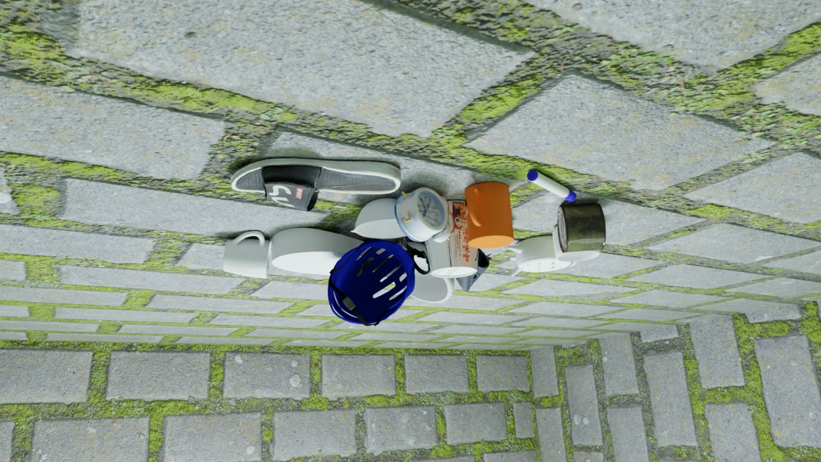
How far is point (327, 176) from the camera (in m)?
0.88
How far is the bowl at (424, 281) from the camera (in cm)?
133.3
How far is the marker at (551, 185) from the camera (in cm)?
100.2
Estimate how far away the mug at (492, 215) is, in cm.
100.0
